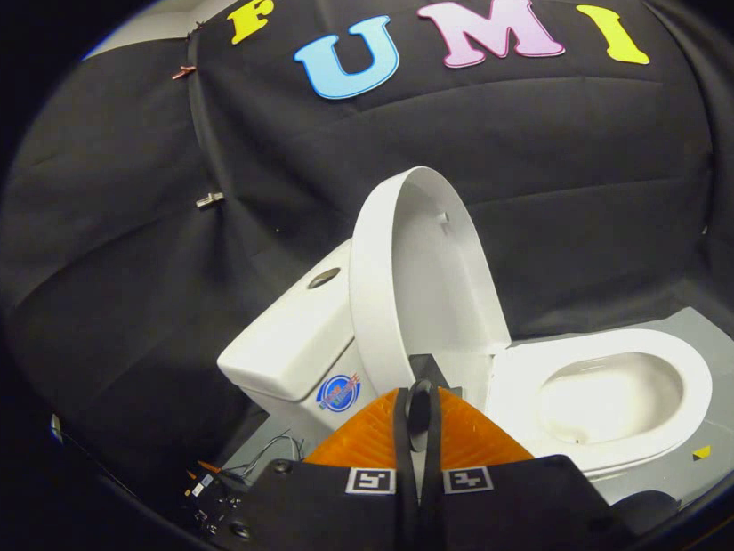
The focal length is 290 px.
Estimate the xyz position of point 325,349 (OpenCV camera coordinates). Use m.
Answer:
(-0.044, 0.084, 0.278)

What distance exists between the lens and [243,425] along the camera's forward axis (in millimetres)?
1082

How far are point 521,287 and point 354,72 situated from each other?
95.0 centimetres

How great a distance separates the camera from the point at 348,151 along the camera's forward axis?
0.776 m

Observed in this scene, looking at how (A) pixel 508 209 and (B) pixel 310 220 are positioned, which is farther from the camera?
(B) pixel 310 220

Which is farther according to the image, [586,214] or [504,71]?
[586,214]

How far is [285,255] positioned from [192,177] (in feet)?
1.750

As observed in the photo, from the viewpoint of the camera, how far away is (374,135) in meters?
0.727

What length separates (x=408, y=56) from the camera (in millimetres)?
557

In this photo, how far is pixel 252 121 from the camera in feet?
2.606

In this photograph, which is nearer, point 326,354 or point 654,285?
point 326,354

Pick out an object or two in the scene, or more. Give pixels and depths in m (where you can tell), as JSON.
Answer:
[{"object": "cistern", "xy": [294, 345], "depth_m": 0.263}, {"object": "seat ring", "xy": [689, 359]}, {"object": "bowl", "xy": [609, 394]}, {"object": "toilet lid", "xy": [423, 283]}, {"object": "black cloth wall", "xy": [574, 172], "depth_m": 0.588}]

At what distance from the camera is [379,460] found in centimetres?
7.8

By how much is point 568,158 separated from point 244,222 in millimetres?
1122

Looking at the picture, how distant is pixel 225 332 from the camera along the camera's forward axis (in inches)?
41.58

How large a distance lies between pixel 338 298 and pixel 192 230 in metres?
0.905

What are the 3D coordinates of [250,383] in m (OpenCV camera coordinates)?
(-0.129, 0.129, 0.267)

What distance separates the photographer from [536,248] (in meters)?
0.760
